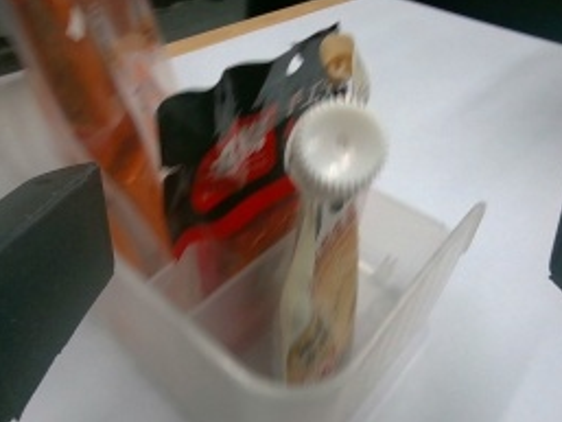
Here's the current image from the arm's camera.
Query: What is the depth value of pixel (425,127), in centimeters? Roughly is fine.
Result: approx. 41 centimeters
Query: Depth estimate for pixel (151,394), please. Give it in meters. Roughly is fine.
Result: approx. 0.22 meters
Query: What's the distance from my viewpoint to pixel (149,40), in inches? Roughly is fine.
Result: approx. 10 inches
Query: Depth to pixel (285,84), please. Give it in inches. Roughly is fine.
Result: approx. 7 inches
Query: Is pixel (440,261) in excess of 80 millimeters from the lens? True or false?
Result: true
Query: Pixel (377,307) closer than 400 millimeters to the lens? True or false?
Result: true
